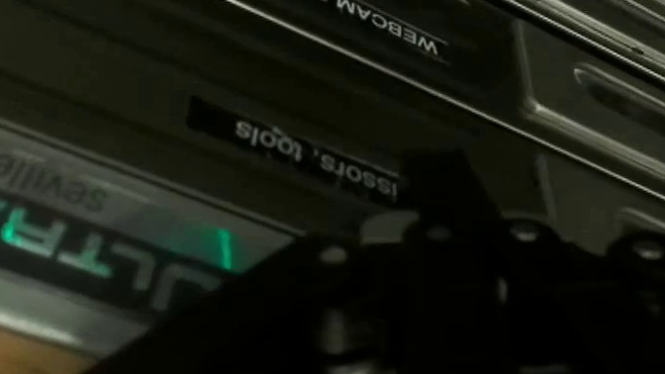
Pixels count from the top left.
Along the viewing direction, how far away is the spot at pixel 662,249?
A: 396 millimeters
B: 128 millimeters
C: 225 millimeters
B
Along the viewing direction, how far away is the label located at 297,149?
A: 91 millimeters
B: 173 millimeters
B
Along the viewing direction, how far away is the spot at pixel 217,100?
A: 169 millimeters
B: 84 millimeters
A
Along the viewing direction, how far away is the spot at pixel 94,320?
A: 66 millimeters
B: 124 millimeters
B
